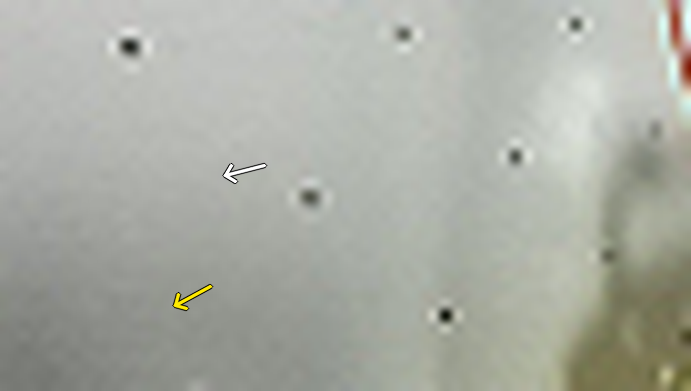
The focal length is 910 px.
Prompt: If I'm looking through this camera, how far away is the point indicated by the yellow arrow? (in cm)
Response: 10.0 cm

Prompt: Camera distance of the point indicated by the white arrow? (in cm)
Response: 10.5 cm

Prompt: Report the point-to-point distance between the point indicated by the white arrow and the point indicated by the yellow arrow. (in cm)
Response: 1.6 cm

